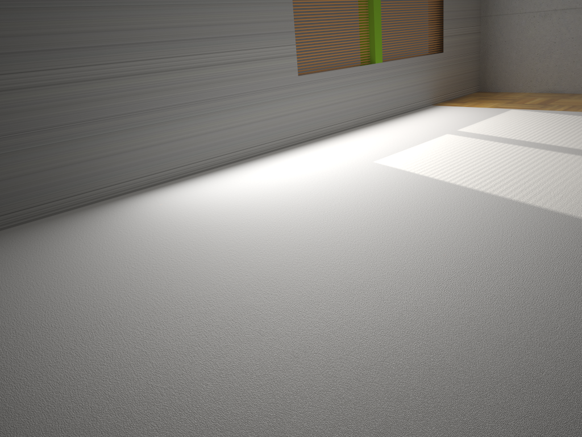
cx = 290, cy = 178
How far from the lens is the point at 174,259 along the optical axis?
8.43ft

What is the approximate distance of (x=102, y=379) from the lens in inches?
66.2

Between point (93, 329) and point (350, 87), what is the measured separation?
13.5ft

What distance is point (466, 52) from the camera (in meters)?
7.20

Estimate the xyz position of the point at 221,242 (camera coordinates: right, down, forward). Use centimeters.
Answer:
(-38, 35, 274)

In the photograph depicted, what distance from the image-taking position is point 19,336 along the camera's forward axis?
198 centimetres

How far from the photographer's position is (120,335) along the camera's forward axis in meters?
1.93

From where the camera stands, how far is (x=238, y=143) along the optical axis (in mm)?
4500

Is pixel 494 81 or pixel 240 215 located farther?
pixel 494 81

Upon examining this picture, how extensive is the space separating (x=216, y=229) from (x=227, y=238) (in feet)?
0.56

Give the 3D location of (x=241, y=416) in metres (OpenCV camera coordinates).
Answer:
(-0.14, 0.69, 1.46)

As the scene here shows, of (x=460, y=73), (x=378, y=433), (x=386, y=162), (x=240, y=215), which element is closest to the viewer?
(x=378, y=433)

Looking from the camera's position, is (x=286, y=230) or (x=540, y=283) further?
(x=286, y=230)

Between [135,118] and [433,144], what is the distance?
2589 millimetres

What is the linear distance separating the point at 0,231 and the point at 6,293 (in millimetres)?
1028

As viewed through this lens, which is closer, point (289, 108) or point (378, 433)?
point (378, 433)

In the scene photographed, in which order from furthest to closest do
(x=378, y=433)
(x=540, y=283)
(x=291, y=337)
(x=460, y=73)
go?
(x=460, y=73) → (x=540, y=283) → (x=291, y=337) → (x=378, y=433)

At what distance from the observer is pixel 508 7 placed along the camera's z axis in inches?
278

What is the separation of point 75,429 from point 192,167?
9.34 ft

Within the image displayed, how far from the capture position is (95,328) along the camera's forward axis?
1996 mm

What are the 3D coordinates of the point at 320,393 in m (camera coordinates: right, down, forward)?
(0.09, 0.65, 1.53)

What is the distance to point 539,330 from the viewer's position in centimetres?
174

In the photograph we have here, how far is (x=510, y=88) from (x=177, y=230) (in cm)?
602
